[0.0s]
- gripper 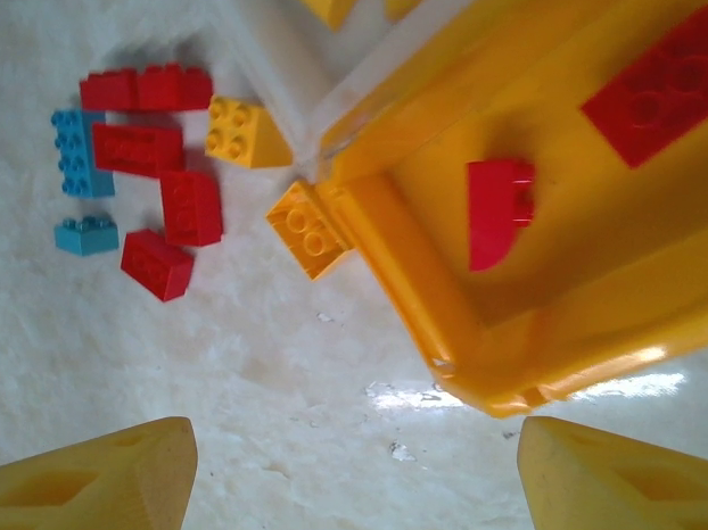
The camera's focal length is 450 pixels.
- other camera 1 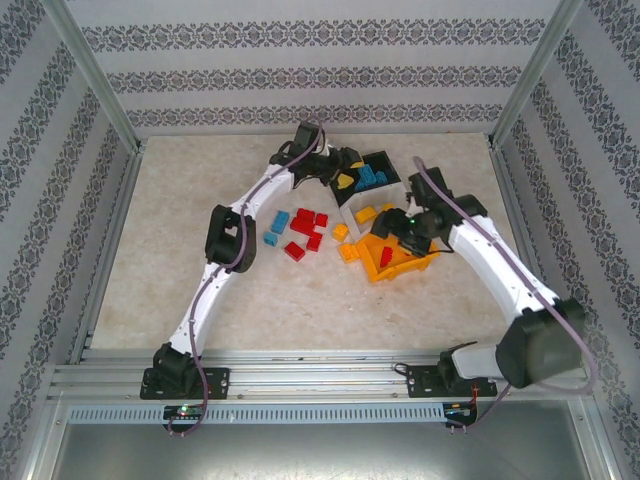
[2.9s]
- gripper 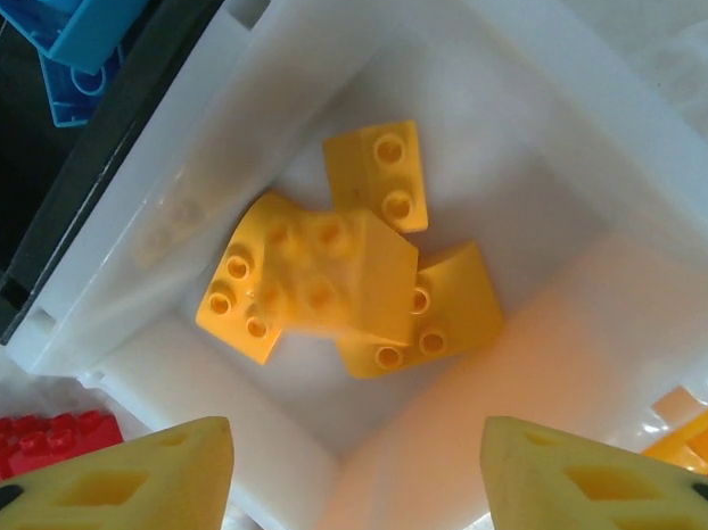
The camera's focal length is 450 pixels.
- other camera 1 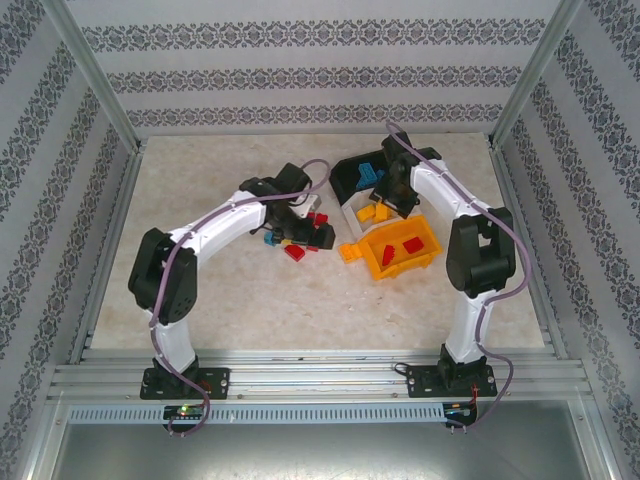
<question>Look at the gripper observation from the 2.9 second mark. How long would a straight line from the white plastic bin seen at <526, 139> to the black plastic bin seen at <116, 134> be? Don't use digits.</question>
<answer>Five inches.</answer>
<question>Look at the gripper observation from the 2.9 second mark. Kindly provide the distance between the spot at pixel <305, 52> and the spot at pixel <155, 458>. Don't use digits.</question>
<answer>Four inches.</answer>
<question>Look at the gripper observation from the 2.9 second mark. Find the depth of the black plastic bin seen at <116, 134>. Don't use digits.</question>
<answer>Four inches.</answer>
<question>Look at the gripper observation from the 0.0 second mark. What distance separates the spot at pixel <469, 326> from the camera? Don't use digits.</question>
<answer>Nine inches.</answer>
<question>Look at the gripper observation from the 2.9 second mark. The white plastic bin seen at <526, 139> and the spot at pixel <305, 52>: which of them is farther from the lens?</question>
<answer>The white plastic bin seen at <526, 139>.</answer>
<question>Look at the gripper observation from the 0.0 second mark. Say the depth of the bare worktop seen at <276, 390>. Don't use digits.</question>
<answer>Twelve inches.</answer>
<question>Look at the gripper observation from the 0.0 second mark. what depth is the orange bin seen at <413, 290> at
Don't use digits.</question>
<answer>Eight inches.</answer>
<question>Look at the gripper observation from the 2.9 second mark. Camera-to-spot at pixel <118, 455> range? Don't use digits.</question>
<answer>Three inches.</answer>
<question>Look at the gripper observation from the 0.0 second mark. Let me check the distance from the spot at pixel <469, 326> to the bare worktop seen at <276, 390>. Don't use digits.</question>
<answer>Six inches.</answer>
